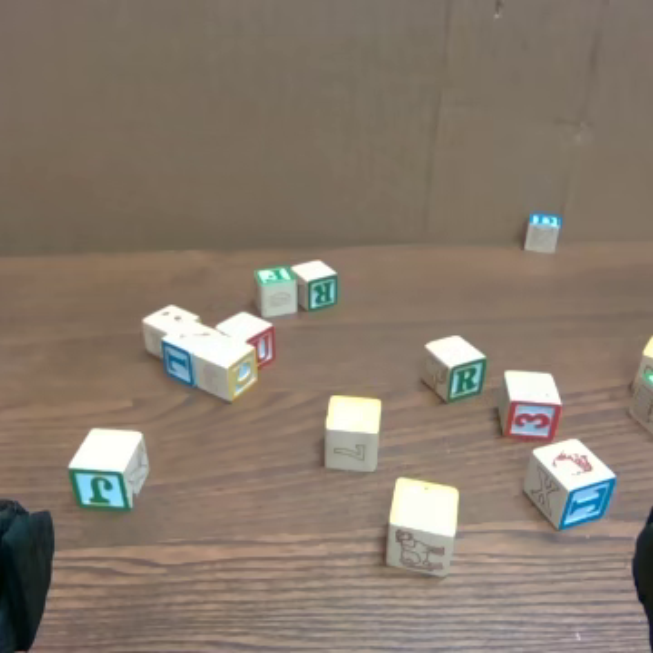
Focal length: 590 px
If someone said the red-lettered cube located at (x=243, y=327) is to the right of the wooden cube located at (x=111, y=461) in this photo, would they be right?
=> yes
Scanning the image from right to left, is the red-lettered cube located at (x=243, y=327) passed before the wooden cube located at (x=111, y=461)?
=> yes
